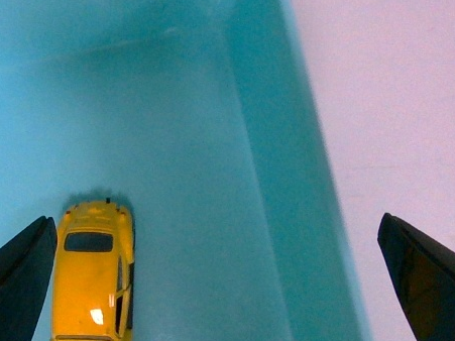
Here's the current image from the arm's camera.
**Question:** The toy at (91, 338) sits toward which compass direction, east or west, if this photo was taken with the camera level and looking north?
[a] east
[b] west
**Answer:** [b] west

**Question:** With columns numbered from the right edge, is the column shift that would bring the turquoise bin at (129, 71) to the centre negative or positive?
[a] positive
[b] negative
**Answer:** [b] negative

